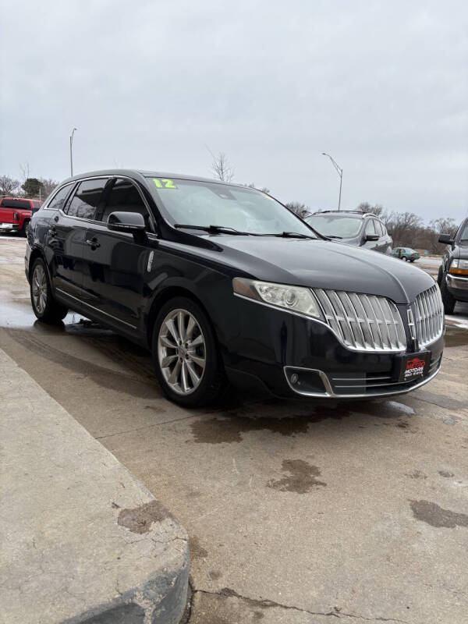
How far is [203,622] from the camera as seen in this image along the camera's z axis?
185cm

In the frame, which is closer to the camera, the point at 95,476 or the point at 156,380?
the point at 95,476

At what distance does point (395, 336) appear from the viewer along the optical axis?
330 centimetres

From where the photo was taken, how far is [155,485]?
2715 millimetres

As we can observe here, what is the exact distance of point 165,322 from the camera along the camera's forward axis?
12.6 ft

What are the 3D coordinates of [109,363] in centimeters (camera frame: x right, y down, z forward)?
(-113, 47, 482)

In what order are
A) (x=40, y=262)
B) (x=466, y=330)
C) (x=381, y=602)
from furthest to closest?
1. (x=466, y=330)
2. (x=40, y=262)
3. (x=381, y=602)

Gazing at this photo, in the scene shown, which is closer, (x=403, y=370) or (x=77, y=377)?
(x=403, y=370)

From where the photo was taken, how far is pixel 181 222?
4.11 m

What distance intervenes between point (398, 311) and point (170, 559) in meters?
2.14

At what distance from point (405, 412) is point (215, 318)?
168 cm

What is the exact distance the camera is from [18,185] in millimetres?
64750

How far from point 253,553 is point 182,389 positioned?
1671 millimetres

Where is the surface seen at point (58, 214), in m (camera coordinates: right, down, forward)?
(-1.91, -1.07, 5.79)

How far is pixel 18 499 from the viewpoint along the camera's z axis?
7.28ft

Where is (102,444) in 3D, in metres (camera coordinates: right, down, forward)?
(-0.72, 0.73, 2.92)

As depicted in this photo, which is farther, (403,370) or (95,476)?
(403,370)

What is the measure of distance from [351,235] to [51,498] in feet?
29.6

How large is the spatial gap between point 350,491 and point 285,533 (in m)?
0.56

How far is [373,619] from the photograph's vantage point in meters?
1.88

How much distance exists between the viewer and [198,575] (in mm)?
2078

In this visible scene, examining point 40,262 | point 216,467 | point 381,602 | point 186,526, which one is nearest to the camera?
point 381,602

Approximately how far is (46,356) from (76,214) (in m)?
1.50
